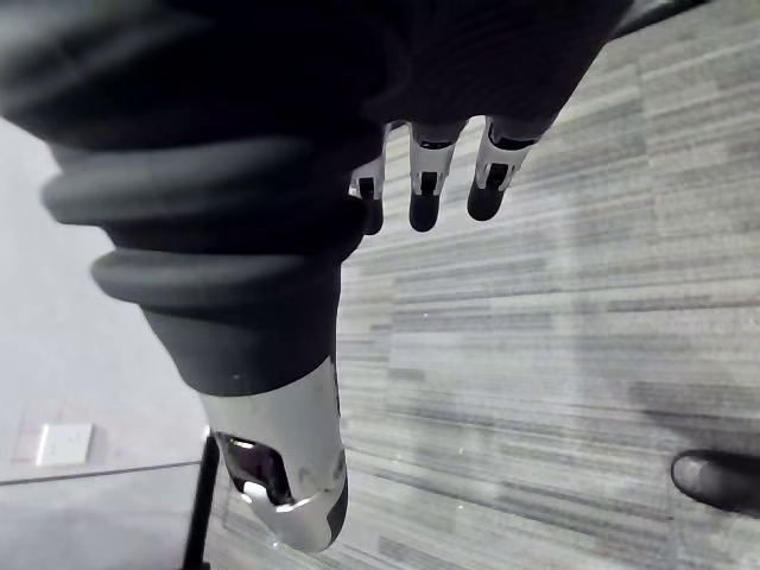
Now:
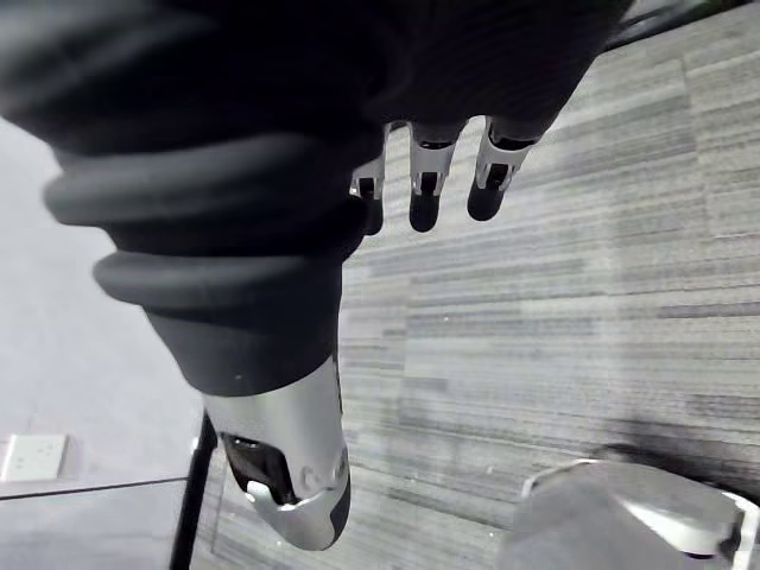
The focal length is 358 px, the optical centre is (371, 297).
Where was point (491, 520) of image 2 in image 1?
[461, 495]
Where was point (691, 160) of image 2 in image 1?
[642, 163]
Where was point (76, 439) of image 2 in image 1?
[101, 428]
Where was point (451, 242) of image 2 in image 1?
[432, 243]
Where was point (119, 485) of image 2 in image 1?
[139, 467]
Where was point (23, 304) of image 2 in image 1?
[48, 311]
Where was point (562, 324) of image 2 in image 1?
[524, 319]
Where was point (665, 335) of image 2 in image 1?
[613, 328]
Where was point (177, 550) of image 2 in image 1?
[193, 525]
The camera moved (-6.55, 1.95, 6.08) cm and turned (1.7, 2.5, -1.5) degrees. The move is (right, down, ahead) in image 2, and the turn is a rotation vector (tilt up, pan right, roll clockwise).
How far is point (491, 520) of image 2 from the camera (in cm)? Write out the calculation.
Match in image 1: (461, 495)
Lens distortion: small
With the camera's turn undone = (461, 495) rotated by (-1.7, -2.5, 1.5) degrees = (441, 509)
Parallax in x = 441 - 491 = -50 px
Pixels from centre = 441 - 371 = 70 px
Depth = (focal length · move right - pixels from centre · move ahead) / parallax = (358 · (-6.55) - 70 · 6.08) / (-50) = (-2344.9 - 425.6) / (-50) = -2770.5 / (-50) = 55.4 cm
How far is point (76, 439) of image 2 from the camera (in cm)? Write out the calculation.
Match in image 1: (101, 428)
Lens distortion: small
With the camera's turn undone = (101, 428) rotated by (-1.7, -2.5, 1.5) degrees = (69, 437)
Parallax in x = 69 - 76 = -7 px, too small to triangulate
Depth ≈ 67.1 cm
